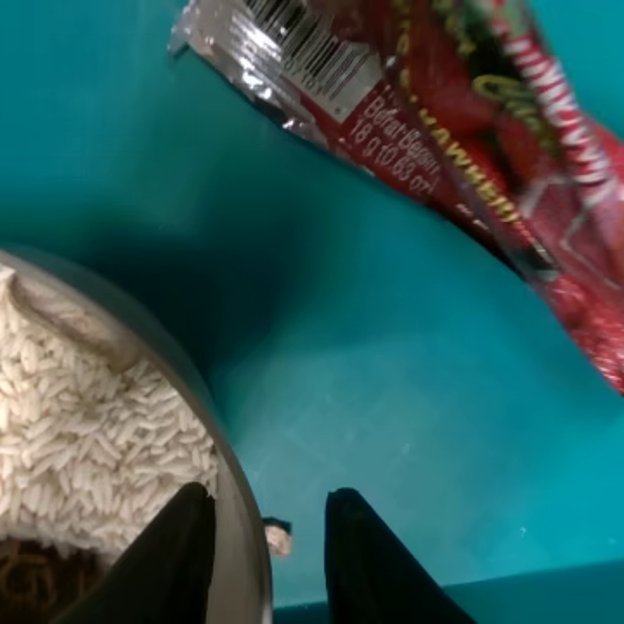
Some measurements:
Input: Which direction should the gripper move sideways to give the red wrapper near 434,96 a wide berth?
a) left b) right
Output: a
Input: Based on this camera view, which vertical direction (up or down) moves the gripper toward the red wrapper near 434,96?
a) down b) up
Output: b
